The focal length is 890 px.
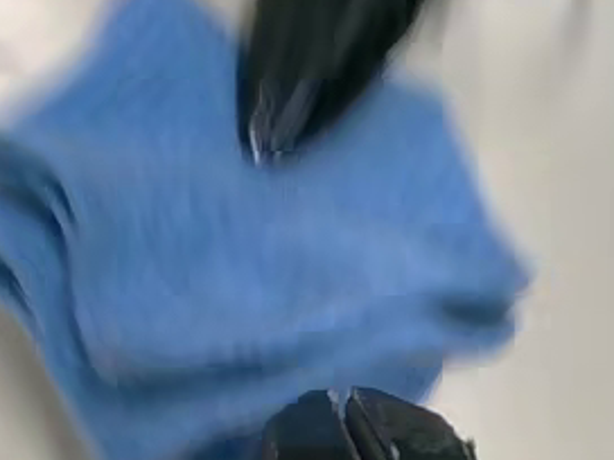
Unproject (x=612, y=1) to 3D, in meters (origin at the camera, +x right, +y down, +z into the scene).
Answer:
(0.091, -0.068, 0.282)

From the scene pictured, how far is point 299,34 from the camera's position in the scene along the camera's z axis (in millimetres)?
190

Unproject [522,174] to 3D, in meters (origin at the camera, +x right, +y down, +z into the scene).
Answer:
(0.052, -0.013, 0.225)

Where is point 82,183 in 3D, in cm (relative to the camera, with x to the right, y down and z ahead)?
(-3.7, -0.8, 14.8)

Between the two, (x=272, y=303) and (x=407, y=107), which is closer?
(x=272, y=303)

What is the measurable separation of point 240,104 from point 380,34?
0.034 meters

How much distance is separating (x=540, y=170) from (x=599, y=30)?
0.066 m

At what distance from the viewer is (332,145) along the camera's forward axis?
18.8 cm

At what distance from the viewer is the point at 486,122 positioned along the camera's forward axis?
0.234 metres

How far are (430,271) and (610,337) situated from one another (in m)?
0.055

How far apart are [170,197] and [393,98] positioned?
63 mm

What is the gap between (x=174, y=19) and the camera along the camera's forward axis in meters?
0.192

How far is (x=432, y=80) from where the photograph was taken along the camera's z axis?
23.9 cm

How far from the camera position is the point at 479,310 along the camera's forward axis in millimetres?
171

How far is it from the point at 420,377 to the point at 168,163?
6.0cm

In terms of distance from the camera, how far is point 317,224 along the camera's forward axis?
0.564 feet

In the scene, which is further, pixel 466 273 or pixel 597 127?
pixel 597 127

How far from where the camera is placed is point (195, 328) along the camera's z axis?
0.139 meters

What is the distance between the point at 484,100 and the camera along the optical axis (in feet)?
0.786

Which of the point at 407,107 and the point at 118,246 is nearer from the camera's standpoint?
the point at 118,246

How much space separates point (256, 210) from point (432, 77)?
0.295ft
